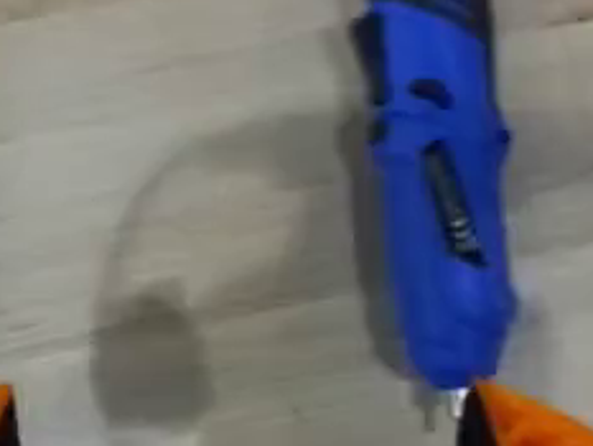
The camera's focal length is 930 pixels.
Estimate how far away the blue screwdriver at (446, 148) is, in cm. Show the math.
Physical size ≈ 5.2 cm
Endpoints: (374, 159), (508, 140)
Apparent size = √((508 - 374)² + (159 - 140)²) = 135 px
Distance from the camera = focal length × physical size / apparent size = 930 × 5.2 / 135 = 35.8 cm
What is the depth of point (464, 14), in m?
0.351
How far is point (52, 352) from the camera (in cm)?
39.7
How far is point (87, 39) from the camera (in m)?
0.384
